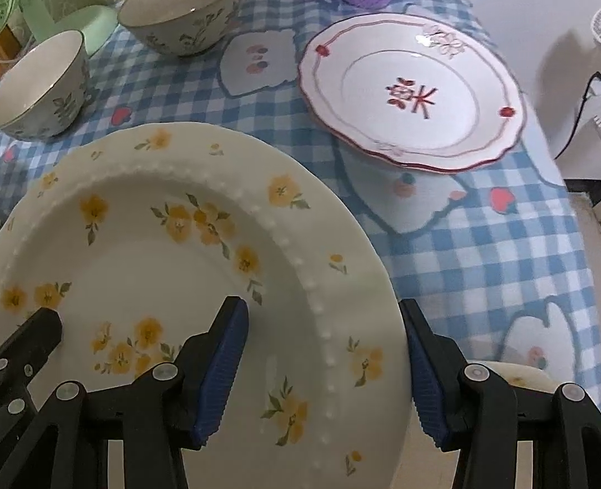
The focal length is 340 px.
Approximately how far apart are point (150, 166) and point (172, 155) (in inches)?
0.41

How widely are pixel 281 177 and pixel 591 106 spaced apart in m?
0.570

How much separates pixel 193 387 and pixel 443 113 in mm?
253

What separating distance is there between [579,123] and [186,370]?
630mm

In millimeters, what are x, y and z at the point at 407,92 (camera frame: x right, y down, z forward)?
(85, -121, 246)

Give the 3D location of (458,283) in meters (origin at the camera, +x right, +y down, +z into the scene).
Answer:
(0.097, 0.025, 0.194)

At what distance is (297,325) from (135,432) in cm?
6.3

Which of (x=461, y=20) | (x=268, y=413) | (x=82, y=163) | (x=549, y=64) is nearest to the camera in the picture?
(x=268, y=413)

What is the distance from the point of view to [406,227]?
8.30 inches

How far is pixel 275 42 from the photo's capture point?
0.286 m

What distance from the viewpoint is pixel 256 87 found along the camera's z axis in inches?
10.39

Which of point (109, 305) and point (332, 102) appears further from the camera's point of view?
point (332, 102)

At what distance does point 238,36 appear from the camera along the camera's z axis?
0.973 ft

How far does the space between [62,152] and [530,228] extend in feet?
1.321

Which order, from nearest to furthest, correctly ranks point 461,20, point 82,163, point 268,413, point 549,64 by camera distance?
point 268,413, point 82,163, point 461,20, point 549,64

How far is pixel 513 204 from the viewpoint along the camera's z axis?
21.0cm

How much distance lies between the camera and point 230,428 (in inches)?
4.42

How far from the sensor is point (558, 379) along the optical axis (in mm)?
163

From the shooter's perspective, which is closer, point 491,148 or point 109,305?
point 109,305

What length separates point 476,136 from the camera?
0.216 metres

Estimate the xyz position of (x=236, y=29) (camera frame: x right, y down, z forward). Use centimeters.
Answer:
(-7.0, -22.1, 30.1)

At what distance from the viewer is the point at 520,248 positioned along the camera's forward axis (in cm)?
19.8

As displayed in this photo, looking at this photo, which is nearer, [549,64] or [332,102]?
[332,102]
